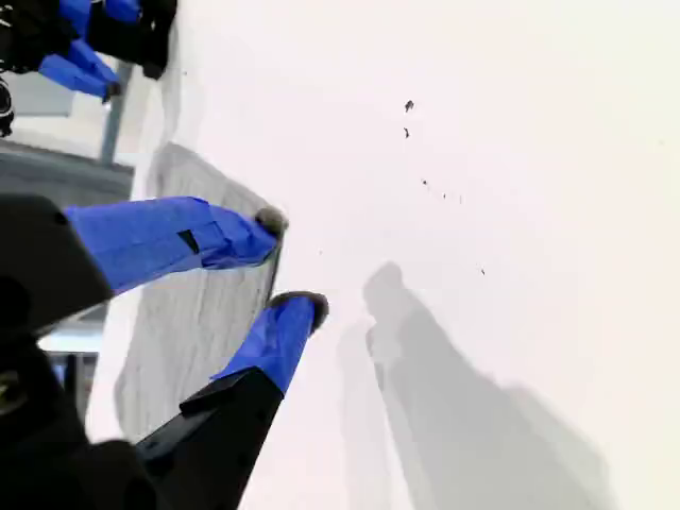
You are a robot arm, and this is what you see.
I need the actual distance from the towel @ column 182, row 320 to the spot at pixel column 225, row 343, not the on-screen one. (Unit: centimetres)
11.1 centimetres.

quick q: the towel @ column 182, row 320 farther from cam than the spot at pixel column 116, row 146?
No.

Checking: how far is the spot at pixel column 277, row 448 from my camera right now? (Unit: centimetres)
20.6 centimetres.

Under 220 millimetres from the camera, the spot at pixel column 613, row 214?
Yes.

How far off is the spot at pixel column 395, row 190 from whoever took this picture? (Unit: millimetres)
161 millimetres.

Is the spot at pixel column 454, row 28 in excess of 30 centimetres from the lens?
No.

